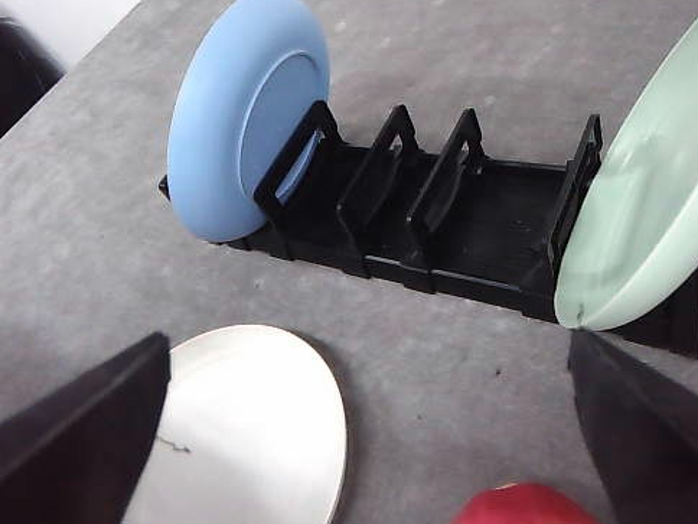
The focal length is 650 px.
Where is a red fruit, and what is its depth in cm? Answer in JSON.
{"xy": [519, 514], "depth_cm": 28.8}
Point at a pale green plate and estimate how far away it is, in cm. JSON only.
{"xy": [685, 158], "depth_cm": 37.5}
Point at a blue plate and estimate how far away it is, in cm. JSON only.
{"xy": [257, 74], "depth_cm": 44.1}
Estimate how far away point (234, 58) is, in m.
0.425
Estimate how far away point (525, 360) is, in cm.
40.3
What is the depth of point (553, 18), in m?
0.604
